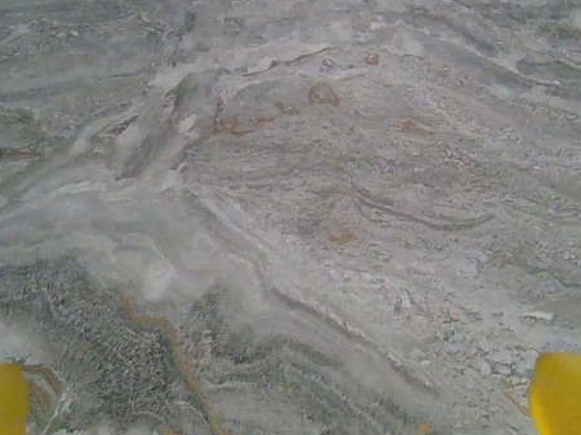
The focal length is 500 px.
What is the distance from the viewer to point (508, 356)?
0.510 feet

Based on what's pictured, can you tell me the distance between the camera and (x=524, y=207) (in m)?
0.187

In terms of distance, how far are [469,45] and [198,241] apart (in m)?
0.162

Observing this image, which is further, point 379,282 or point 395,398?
point 379,282

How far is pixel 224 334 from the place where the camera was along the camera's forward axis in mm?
160

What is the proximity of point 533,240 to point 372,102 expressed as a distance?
87 millimetres

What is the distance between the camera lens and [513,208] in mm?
187

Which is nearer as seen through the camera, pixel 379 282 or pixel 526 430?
pixel 526 430

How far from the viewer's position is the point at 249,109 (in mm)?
219

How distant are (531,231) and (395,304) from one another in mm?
58

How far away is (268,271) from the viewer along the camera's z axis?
0.173 meters

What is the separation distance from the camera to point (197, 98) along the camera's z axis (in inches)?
8.82

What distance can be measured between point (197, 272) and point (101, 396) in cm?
4.9

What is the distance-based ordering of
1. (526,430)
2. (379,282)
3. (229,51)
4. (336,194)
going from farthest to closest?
(229,51)
(336,194)
(379,282)
(526,430)

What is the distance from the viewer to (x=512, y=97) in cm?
22.0

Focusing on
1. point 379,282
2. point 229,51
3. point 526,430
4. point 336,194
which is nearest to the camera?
point 526,430

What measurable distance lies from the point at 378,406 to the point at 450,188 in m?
0.087

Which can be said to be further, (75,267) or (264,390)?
(75,267)

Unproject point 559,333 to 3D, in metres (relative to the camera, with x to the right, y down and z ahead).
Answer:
(0.083, 0.036, 0.159)

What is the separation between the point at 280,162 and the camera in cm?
20.1

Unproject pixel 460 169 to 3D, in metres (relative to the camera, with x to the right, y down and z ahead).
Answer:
(0.066, -0.019, 0.198)

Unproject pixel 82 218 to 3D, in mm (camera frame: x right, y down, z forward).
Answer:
(-79, 0, 187)

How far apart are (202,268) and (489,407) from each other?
99mm
